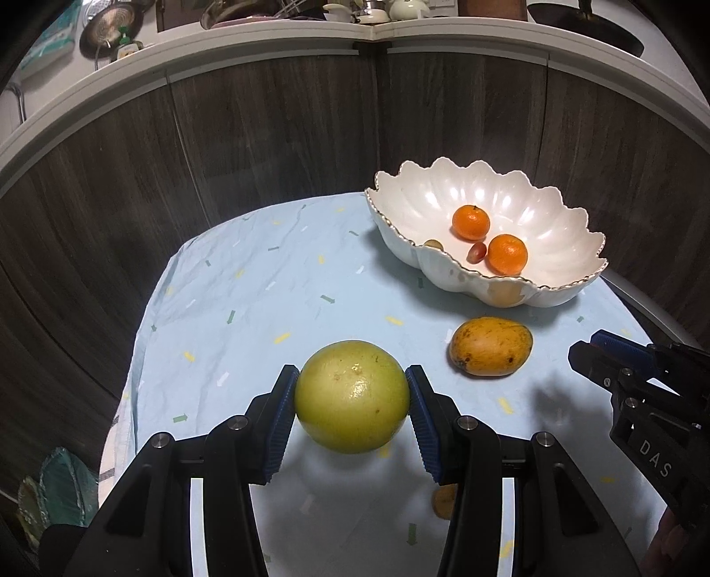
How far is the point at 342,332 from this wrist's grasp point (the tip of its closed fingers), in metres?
0.10

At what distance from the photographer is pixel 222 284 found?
28.6 cm

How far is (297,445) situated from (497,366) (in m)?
0.15

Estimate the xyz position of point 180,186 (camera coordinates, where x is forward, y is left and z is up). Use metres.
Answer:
(0.356, 0.283, 0.190)

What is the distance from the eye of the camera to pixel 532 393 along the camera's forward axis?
17.3cm

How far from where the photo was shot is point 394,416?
0.09 metres

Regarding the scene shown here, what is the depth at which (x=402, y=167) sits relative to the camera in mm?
339

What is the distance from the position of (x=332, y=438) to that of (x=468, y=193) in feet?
1.26

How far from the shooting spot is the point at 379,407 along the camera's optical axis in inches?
3.49

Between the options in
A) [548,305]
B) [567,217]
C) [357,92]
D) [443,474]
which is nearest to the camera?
[443,474]

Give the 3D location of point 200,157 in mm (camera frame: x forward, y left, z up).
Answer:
(354, 250, 237)

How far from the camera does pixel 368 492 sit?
0.14 meters

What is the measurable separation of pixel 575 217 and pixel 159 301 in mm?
529

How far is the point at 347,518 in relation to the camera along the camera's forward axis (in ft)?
0.42

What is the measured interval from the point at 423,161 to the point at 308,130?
260 millimetres

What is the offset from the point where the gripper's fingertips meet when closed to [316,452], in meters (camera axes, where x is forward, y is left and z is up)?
(0.032, 0.024, -0.066)

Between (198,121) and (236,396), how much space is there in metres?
0.41

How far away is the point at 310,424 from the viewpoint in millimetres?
93

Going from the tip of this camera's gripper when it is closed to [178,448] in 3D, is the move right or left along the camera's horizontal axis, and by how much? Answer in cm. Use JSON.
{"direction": "left", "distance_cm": 5.4}

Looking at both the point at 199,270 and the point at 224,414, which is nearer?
the point at 224,414

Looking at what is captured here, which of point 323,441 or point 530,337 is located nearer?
point 323,441

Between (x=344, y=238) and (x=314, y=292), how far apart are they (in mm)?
99

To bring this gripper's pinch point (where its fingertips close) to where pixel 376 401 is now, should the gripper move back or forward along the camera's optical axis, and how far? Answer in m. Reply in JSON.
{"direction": "back", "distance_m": 0.041}

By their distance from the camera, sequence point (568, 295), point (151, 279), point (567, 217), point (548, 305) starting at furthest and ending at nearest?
point (151, 279), point (567, 217), point (548, 305), point (568, 295)

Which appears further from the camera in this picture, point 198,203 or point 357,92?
point 357,92

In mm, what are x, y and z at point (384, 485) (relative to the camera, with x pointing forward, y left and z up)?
(143, -20, -116)

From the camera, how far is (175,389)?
0.19m
